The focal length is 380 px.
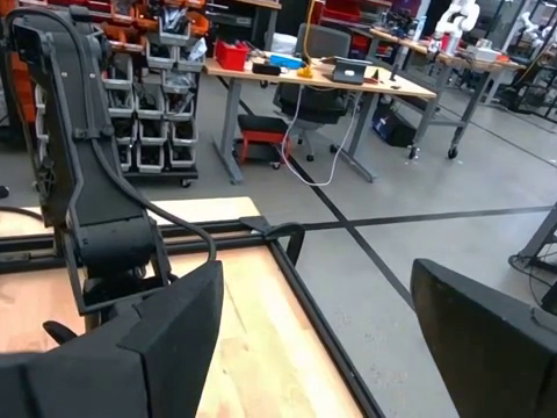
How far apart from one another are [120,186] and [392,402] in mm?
1515

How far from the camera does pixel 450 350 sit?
8.4cm

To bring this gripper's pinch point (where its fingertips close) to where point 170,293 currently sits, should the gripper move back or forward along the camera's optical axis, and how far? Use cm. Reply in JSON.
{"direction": "back", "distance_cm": 2.7}

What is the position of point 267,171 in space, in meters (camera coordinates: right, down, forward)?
(-0.085, -0.291, 2.908)

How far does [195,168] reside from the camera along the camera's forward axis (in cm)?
246.2

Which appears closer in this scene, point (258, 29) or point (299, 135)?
point (299, 135)

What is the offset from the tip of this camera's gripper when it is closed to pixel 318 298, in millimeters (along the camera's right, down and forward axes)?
(190, 433, 1775)

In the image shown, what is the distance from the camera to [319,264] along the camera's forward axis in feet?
6.94

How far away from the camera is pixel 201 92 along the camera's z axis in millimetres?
4101

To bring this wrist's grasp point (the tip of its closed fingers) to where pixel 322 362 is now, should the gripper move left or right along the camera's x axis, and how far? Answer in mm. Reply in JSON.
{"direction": "right", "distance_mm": 57}

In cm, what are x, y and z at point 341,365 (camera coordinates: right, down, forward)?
(9.7, 24.0, 57.3)

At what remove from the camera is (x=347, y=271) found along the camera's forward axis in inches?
82.93

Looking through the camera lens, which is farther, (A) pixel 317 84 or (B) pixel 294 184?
(B) pixel 294 184

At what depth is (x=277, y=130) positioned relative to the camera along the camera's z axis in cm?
282.8

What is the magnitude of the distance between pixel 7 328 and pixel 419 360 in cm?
163.0

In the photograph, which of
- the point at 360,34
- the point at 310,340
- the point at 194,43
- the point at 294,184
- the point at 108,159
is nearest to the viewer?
the point at 108,159

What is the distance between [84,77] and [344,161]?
10.218 ft

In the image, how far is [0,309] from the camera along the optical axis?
54.9 cm

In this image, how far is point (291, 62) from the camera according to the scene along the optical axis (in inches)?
99.93

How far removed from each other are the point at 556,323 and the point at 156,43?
2252mm

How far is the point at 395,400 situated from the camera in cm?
149.2

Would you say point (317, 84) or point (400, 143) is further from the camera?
point (400, 143)

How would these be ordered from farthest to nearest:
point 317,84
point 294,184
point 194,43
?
1. point 294,184
2. point 317,84
3. point 194,43

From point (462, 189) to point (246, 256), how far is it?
3.12 m

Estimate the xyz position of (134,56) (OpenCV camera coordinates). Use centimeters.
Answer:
(-77.8, -82.2, 201.7)

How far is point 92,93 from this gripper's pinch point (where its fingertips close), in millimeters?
330

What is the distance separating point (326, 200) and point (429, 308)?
2.65m
